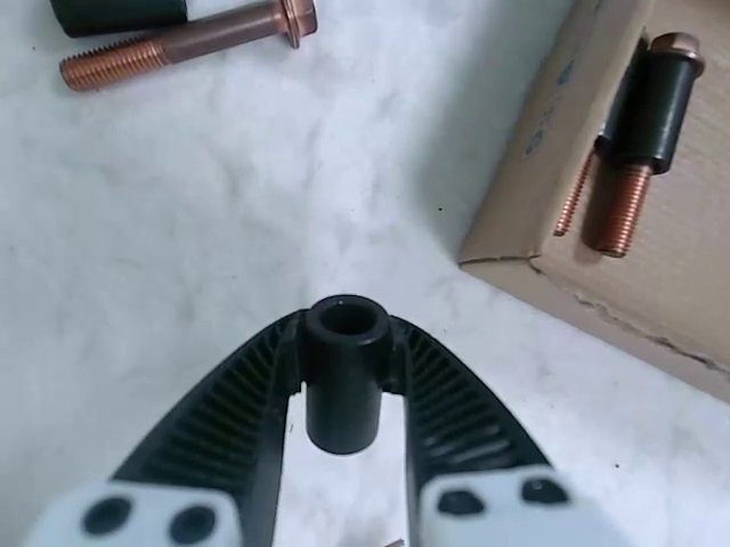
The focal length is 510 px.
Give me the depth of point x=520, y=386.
0.164 m
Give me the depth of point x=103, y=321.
0.146 m
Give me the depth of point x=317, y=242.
0.157 m
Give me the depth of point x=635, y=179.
0.161 m
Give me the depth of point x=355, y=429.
0.130 m
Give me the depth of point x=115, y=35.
0.149 m
